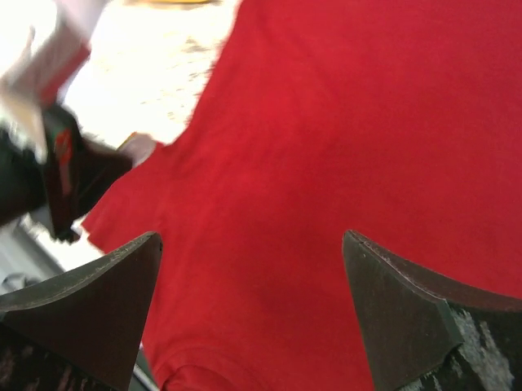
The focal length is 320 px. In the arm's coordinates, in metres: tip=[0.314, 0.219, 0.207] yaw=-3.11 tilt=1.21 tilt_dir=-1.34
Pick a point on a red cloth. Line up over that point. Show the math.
Red cloth: pixel (364, 116)
Spot straight below the gripper: (347, 265)
Gap right in the picture ≈ 0.033 m
Gap up in the picture ≈ 0.150 m
Picture right, in the arm's axes = (cos(yaw), sin(yaw)) = (cos(-3.11), sin(-3.11)) = (-1.000, -0.032)
Picture up, in the arm's axes = (-sin(yaw), cos(yaw)) = (0.032, -1.000)
Move = gap right × picture right + gap up × picture up = 0.033 × (-1.000, -0.032) + 0.150 × (0.032, -1.000) = (-0.028, -0.151) m
New position = tip + move = (0.314, 0.219) + (-0.028, -0.151) = (0.286, 0.068) m
Length of the move = √((-0.028)² + (-0.151)²) = 0.154 m
Already lined up (within 0.02 m)? 0.154 ≥ 0.02, so no
